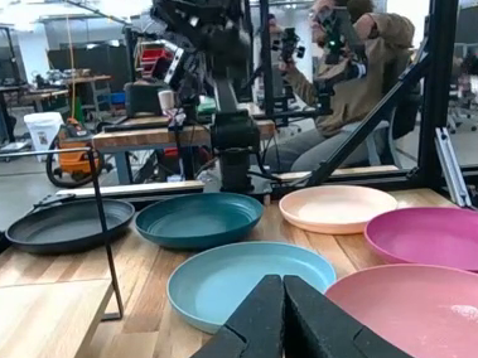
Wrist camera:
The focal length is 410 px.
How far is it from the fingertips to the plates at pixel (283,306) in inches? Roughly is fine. 1 in
